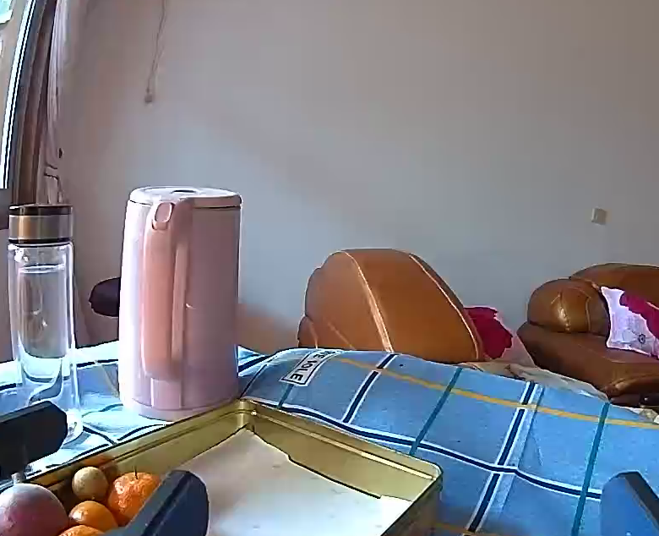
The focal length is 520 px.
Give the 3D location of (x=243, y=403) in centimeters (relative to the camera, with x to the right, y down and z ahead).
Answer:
(-7.5, 11.4, 43.1)

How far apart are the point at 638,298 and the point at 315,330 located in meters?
1.643

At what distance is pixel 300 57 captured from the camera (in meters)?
2.463

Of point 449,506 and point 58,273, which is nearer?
point 449,506

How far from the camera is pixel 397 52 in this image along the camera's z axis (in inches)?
98.41

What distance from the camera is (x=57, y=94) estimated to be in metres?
2.009

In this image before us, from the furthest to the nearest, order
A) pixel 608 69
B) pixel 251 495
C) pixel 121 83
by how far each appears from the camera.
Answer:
pixel 608 69
pixel 121 83
pixel 251 495

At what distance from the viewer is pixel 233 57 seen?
2435mm

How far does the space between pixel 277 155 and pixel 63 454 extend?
2.243 m

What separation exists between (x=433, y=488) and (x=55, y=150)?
7.667ft

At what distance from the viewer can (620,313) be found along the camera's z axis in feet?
7.264

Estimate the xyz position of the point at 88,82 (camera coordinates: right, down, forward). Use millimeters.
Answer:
(-1266, -979, 2371)

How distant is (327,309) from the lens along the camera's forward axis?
1.813m

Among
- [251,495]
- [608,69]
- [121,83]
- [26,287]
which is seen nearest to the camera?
[251,495]

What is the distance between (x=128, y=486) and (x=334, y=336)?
144.0 centimetres

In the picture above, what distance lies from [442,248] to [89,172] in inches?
73.82

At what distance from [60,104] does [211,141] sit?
2.578 feet

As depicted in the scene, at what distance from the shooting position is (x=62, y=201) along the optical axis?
244.5 cm

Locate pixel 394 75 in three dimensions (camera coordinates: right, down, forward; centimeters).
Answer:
(30.7, -98.7, 251.3)

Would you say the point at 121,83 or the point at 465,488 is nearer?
the point at 465,488

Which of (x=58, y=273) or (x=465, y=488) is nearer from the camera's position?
(x=465, y=488)

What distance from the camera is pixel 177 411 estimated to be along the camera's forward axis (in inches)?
19.55

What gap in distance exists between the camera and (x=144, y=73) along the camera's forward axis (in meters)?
2.399
